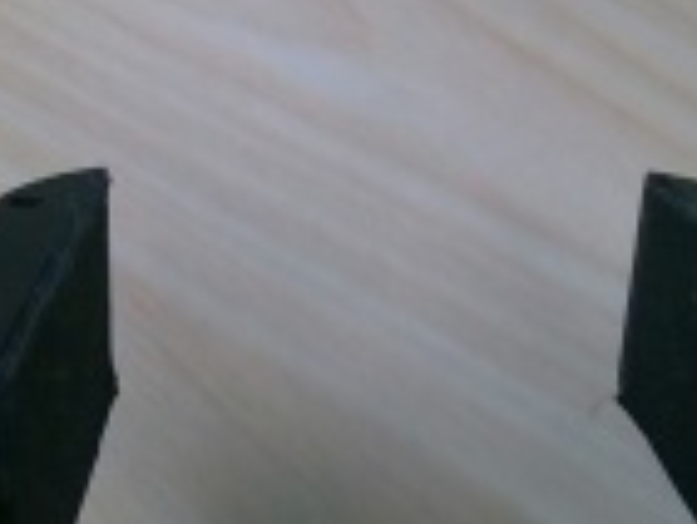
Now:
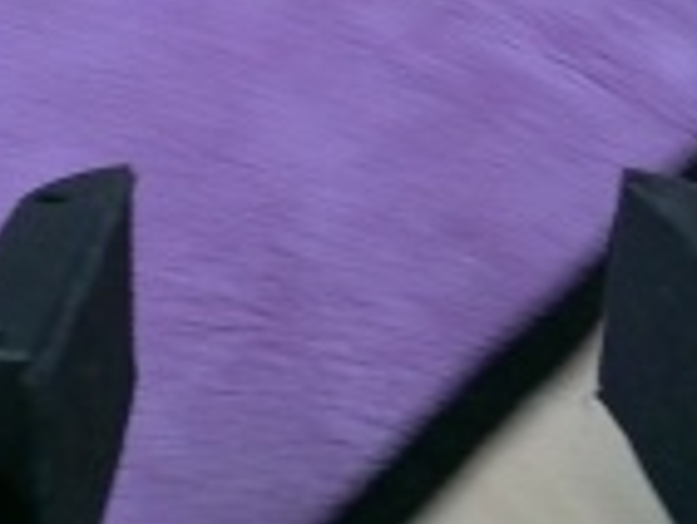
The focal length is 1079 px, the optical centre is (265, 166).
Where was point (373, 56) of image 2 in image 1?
out of view
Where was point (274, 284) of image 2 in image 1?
out of view
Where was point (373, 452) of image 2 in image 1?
out of view
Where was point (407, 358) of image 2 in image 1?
out of view
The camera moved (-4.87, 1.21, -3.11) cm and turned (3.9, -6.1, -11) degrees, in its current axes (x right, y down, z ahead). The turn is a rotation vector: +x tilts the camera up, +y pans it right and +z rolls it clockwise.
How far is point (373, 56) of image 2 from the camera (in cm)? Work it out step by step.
Same point in image 1: out of view, so can't triangulate
Estimated depth ≈ 19.7 cm
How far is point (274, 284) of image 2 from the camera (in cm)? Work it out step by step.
Same point in image 1: out of view, so can't triangulate
Estimated depth ≈ 16.9 cm
